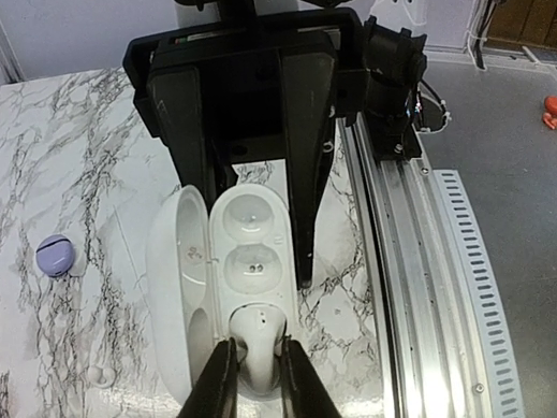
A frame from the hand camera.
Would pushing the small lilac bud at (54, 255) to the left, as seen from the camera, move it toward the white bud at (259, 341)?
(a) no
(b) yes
(a)
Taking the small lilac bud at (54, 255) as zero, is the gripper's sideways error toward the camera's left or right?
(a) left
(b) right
(b)
